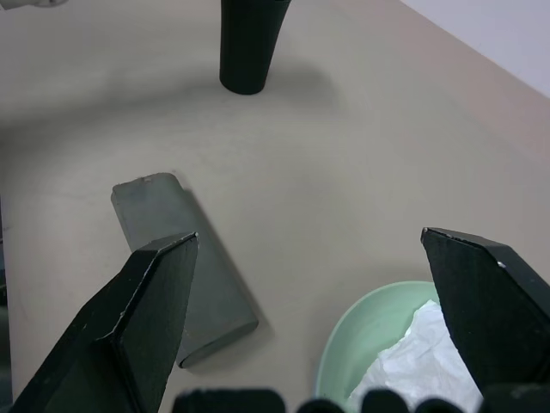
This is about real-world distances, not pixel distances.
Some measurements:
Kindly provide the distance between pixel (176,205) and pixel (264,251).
8.5 cm

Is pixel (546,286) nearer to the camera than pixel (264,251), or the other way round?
Pixel (546,286)

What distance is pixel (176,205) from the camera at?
28.9 cm

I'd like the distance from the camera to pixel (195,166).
33.6 cm

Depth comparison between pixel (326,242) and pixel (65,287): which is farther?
Pixel (326,242)

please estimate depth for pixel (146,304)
6.7 cm

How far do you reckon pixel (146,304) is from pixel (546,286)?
7.9 cm

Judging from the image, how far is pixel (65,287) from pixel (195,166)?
15.4 cm

